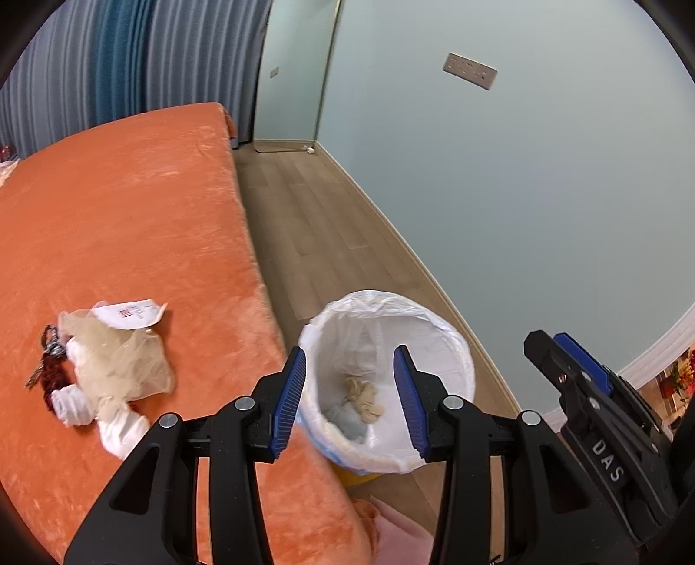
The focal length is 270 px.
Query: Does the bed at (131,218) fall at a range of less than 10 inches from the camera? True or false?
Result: False
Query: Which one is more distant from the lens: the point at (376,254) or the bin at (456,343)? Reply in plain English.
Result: The point at (376,254), I'd say.
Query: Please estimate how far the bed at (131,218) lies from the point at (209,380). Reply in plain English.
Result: approx 16.1 inches
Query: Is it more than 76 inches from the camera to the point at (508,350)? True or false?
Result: False
